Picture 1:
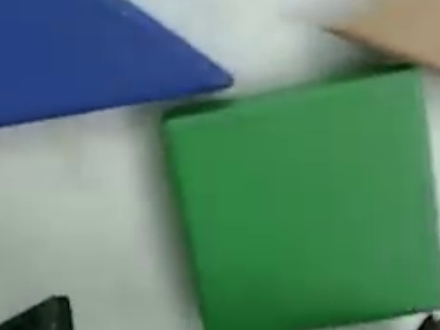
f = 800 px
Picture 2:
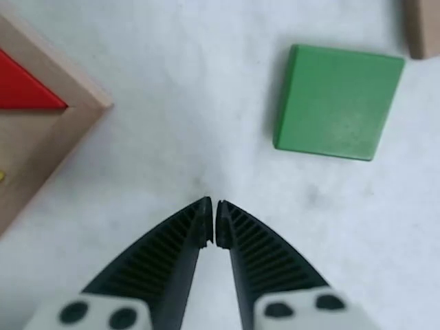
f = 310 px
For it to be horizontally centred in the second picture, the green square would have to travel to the left.
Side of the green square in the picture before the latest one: right.
